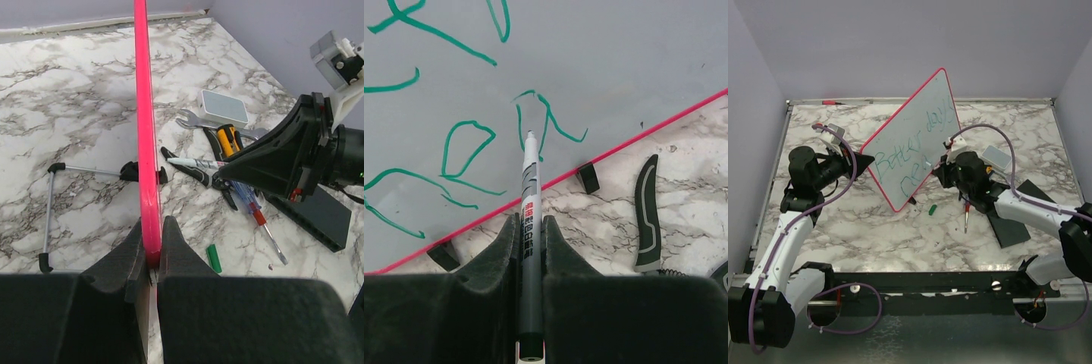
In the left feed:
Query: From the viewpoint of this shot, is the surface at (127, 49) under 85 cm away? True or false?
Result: True.
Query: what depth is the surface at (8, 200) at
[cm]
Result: 36.2 cm.
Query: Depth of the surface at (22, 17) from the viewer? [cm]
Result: 53.1 cm.
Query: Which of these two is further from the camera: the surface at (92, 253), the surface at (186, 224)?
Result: The surface at (186, 224).
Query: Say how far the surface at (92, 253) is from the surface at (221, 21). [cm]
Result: 79.9 cm.
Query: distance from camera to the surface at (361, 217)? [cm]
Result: 63.8 cm.
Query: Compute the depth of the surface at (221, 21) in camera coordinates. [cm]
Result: 88.3 cm.
